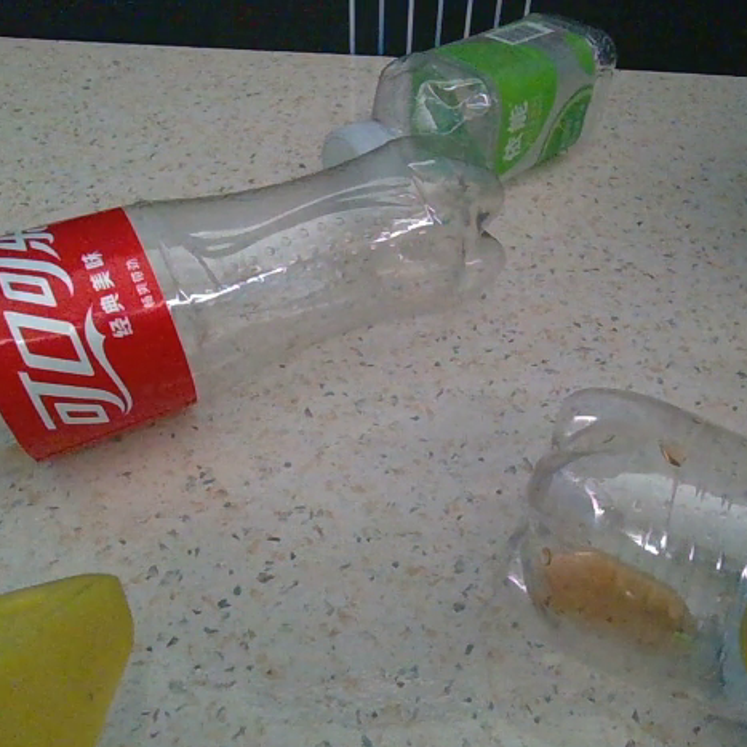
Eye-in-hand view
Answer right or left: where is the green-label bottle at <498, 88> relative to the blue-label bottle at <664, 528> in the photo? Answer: Left.
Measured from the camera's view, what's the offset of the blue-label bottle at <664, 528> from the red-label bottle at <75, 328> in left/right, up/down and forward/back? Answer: Right: 13.8 cm / down: 4.4 cm / back: 2.3 cm.
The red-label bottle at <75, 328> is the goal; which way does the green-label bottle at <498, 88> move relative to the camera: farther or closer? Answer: Closer.
